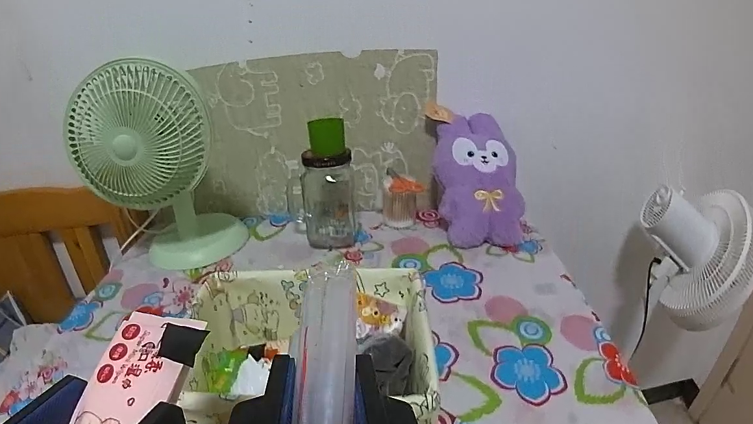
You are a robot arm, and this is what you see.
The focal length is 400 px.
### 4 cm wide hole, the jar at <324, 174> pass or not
no

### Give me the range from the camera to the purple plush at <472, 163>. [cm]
54.3 cm

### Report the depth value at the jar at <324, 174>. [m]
0.538 m

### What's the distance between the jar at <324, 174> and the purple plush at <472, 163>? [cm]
21.9 cm

